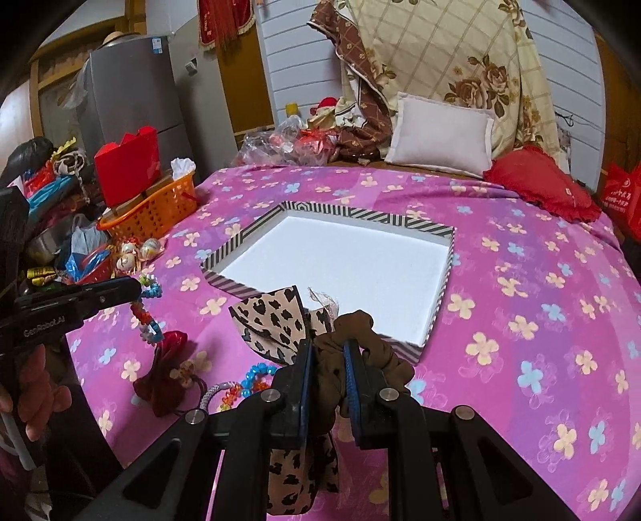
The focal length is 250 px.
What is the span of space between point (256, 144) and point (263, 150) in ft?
0.132

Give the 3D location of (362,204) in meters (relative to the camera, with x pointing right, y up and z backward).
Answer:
(0.081, 0.165, -0.483)

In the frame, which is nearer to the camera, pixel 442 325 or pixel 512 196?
pixel 442 325

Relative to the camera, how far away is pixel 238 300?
33.3 cm

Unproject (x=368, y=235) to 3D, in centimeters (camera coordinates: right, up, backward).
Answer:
(7.7, 8.3, -40.4)

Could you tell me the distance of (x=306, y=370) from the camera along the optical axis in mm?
91

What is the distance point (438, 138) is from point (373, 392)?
95.7cm

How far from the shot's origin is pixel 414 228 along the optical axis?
37.1 cm

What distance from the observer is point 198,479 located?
0.044 metres

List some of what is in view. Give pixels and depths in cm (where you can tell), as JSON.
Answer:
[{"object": "dark red pouch", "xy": [164, 377], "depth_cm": 24.2}, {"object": "silver braided bangle", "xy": [210, 395]}, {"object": "leopard-print bow", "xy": [273, 321], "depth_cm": 15.1}]

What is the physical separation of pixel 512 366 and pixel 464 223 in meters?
0.303

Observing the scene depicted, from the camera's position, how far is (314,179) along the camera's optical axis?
671mm

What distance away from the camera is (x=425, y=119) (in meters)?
0.751

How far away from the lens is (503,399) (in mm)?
175

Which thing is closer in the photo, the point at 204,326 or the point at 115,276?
the point at 204,326

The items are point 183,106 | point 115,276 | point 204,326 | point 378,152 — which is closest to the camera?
point 204,326

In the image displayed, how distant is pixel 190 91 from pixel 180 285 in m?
1.766

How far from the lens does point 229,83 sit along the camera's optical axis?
1051mm
